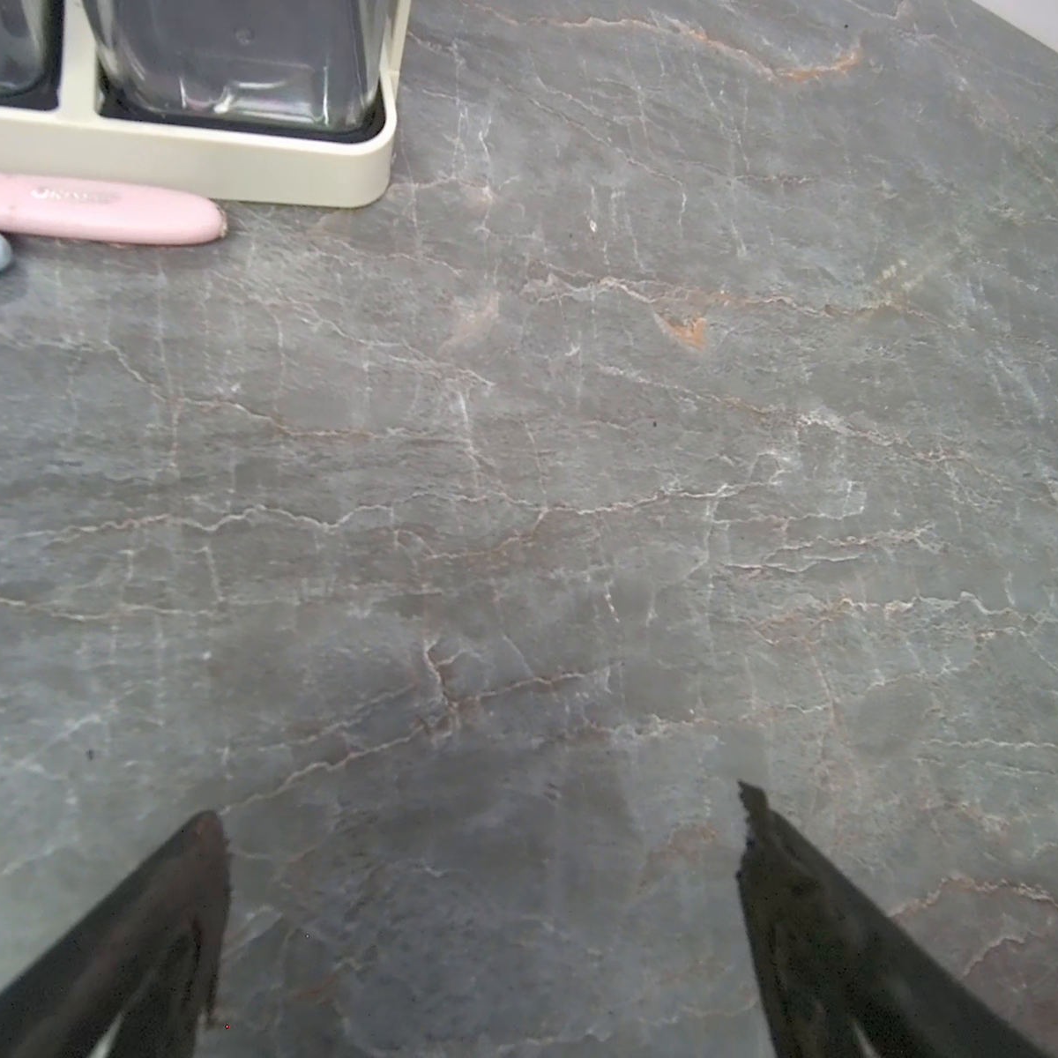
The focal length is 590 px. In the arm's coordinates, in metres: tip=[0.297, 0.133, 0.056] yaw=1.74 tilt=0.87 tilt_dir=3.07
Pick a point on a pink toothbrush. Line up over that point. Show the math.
Pink toothbrush: at (56, 207)
Where the gripper would land: (431, 827)
Error right in the picture ~ -0.101 m
Error up in the picture ~ 0.131 m
Picture right, in the arm's axes = (cos(yaw), sin(yaw)) = (cos(1.74), sin(1.74)) = (-0.168, 0.986)
Picture up, in the arm's axes = (-sin(yaw), cos(yaw)) = (-0.986, -0.168)
Move = error right * picture right + error up * picture up = -0.101 * (-0.168, 0.986) + 0.131 * (-0.986, -0.168) = (-0.112, -0.122) m
Target = tip + move = (0.297, 0.133) + (-0.112, -0.122) = (0.185, 0.011) m
Length of the move = sqrt((-0.112)**2 + (-0.122)**2) = 0.166 m
Lined up already (within 0.02 m)? 0.166 >= 0.02, so no
